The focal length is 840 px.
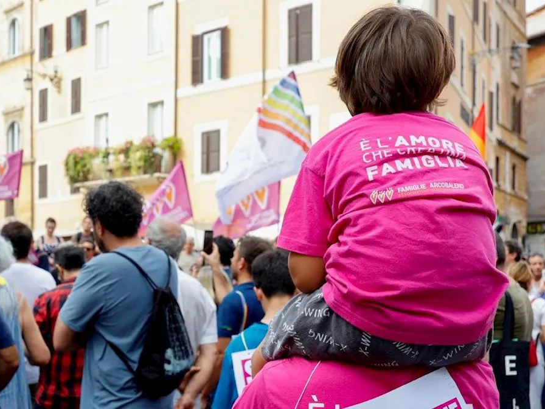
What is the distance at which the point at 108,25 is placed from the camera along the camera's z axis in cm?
2564

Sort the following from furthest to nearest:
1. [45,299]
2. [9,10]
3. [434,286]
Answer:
[9,10], [45,299], [434,286]

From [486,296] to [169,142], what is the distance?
72.2 feet

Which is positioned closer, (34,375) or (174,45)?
(34,375)

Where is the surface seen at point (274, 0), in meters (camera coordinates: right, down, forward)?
(0.04, -5.33, 22.02)

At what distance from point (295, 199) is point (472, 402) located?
2.07 ft

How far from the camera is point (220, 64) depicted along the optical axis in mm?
23045

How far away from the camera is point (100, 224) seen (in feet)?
14.0

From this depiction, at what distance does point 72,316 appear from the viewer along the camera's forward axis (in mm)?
3986

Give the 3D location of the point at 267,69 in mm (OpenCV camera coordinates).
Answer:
(-119, -3551, 22115)

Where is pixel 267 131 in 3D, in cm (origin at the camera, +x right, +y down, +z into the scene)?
(-5, -84, 964)

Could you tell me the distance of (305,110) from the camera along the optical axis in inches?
818

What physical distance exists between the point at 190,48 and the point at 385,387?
2251 cm

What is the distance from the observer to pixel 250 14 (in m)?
22.4

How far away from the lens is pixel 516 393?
4963 millimetres

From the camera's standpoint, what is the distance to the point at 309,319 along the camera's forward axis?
1.93 metres

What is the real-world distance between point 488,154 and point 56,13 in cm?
1455

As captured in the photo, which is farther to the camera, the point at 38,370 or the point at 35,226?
the point at 35,226

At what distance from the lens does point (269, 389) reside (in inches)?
77.8

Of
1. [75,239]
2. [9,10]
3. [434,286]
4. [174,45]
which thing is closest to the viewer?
[434,286]

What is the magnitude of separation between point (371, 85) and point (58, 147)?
26.3 meters

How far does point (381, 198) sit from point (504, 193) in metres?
28.7
